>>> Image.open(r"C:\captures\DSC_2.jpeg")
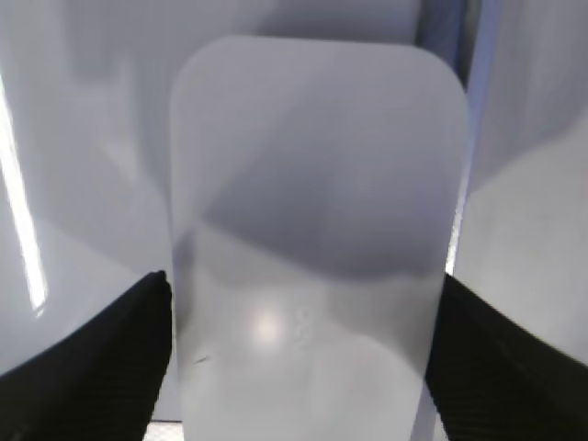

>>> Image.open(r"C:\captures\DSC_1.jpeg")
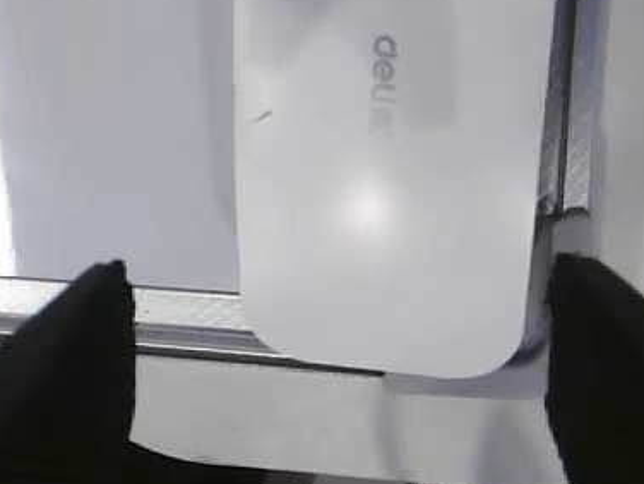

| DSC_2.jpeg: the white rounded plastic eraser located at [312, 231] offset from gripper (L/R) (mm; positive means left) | -4 |
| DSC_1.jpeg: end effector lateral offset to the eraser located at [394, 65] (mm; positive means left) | -12 |
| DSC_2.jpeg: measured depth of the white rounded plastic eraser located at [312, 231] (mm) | 97 |
